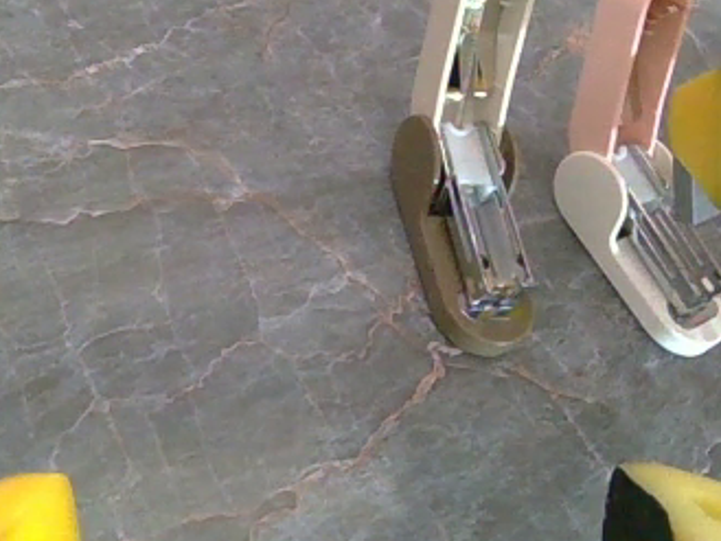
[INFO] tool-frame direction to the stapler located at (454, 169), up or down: down
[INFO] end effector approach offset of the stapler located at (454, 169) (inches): 5.6
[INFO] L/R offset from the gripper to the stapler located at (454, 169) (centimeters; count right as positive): 3.0
